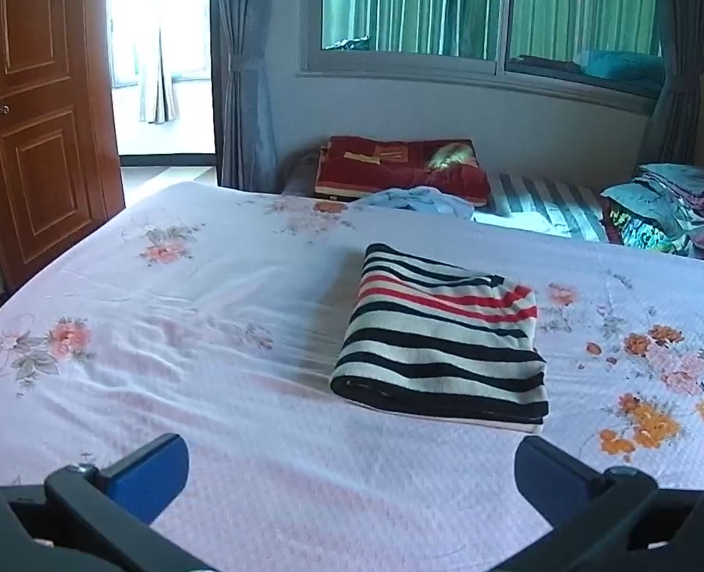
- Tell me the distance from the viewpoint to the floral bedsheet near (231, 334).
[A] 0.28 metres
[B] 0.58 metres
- [B]
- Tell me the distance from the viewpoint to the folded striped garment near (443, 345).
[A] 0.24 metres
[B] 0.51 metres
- [B]
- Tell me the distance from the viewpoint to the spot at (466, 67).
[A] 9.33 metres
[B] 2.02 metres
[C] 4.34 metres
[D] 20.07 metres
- [B]
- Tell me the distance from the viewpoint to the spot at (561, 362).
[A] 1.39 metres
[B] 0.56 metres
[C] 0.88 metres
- [B]
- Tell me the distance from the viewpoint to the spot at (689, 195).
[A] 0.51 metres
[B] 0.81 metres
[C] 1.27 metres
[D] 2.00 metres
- [C]
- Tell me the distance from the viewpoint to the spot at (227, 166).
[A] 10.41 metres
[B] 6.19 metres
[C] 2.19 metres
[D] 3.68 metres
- [C]
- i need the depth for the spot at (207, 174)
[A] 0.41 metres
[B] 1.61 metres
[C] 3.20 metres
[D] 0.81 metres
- [C]
